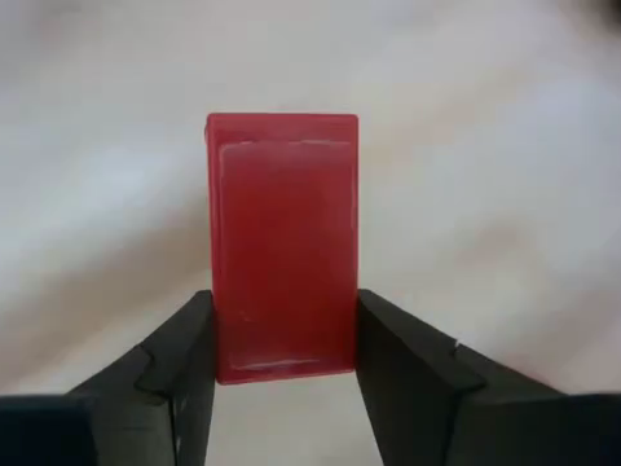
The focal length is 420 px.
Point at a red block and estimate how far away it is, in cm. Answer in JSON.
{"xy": [282, 155], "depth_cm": 9.4}
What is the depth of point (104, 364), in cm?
15.7
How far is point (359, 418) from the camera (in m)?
0.176
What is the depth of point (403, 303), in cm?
18.1
